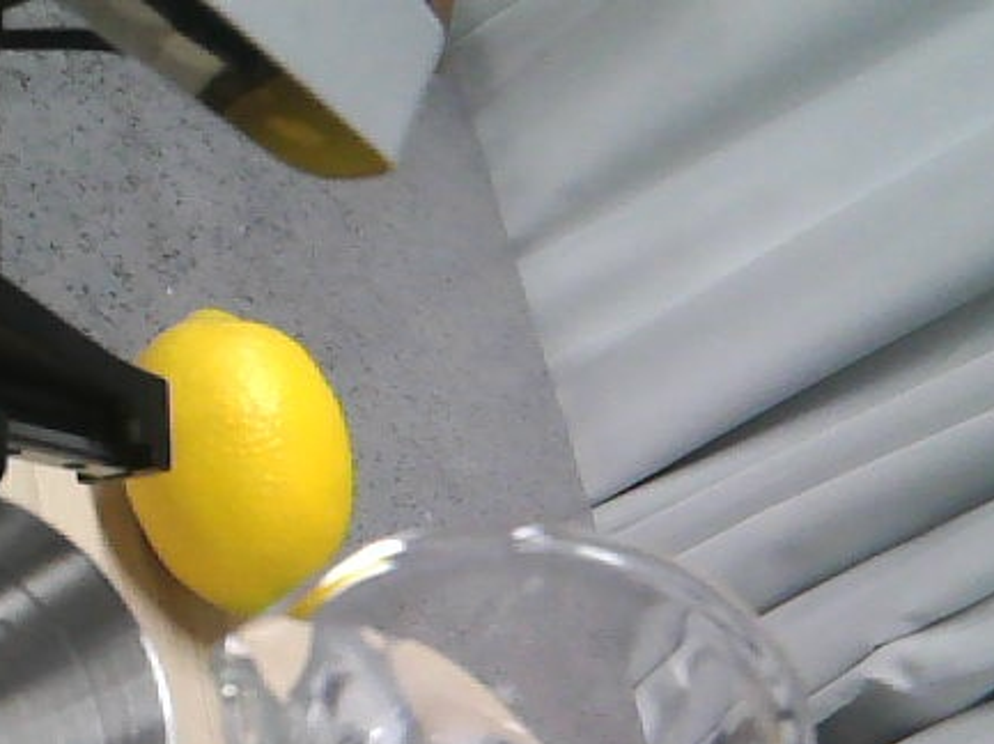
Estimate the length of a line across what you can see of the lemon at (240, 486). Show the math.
Actual size ≈ 8.1 cm
Edge pixels: (228, 610), (256, 322)
Size in the image = √((256 - 228)² + (610 - 322)²) = 289 px
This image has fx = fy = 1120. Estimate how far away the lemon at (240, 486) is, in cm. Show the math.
Depth = focal length × actual size / size in the image = 1120 × 8.1 / 289 = 31.4 cm
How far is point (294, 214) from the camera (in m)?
0.530
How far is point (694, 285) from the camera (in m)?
0.708
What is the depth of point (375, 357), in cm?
54.0
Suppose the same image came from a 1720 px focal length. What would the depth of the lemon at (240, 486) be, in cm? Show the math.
Depth = focal length × actual size / size in the image = 1720 × 8.1 / 289 = 48.2 cm
